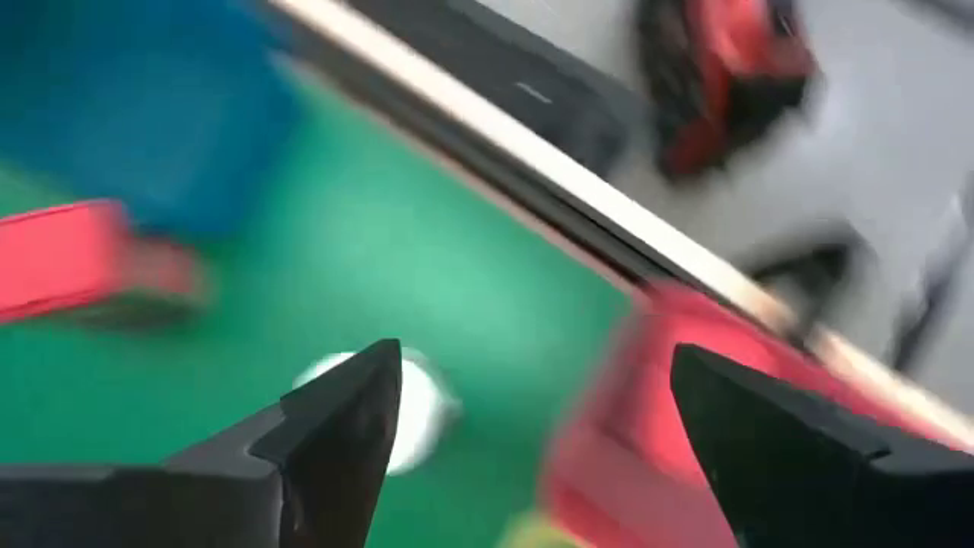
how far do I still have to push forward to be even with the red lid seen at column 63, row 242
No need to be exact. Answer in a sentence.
The approach-axis offset between the TCP and the red lid seen at column 63, row 242 is 12 centimeters.
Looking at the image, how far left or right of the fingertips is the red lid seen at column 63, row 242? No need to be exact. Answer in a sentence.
Centering the tool tip on the red lid seen at column 63, row 242 calls for a sideways translation of 21 centimeters to the left.
